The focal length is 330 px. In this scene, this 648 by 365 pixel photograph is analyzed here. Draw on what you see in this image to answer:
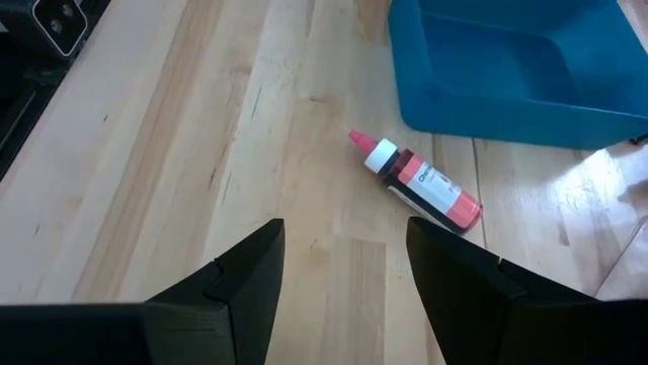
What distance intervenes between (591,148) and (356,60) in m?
0.262

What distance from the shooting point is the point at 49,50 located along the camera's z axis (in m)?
0.244

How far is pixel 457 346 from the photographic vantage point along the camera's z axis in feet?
0.251

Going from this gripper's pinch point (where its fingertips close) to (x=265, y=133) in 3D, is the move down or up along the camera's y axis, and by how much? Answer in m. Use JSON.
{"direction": "up", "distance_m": 0.058}

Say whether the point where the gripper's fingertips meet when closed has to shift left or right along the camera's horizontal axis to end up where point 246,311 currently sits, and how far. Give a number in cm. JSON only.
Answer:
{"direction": "left", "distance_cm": 2.6}

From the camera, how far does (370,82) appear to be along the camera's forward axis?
0.325 meters

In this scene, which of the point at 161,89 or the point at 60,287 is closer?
the point at 60,287

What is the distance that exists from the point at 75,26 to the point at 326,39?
21.6 cm

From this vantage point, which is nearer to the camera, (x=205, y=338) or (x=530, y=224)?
(x=205, y=338)

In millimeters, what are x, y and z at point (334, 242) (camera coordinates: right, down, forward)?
(9, 46, 248)

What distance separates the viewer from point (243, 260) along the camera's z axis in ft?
0.244

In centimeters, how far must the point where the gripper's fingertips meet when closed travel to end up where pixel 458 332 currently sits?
4.2

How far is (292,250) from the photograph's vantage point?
239mm

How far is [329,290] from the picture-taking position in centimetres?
23.2

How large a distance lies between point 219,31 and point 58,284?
9.54 inches

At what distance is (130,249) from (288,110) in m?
0.163

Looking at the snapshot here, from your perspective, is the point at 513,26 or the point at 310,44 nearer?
the point at 310,44

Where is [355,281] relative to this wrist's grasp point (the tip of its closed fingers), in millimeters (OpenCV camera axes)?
(13, 54, 130)

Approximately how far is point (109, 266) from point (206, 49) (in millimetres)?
199

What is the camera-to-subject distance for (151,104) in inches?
10.42

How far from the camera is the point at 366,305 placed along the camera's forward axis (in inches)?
9.17

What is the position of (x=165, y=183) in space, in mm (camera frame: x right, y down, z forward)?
(-115, 2, 240)

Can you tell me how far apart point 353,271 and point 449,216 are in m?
0.082

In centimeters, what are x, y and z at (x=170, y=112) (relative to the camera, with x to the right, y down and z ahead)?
(-12.3, -5.6, 26.5)

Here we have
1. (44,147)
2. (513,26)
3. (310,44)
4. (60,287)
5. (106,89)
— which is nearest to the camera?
(60,287)

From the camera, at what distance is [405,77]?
30.4 cm

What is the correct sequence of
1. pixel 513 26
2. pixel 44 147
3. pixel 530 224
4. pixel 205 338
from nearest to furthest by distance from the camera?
pixel 205 338 < pixel 44 147 < pixel 530 224 < pixel 513 26
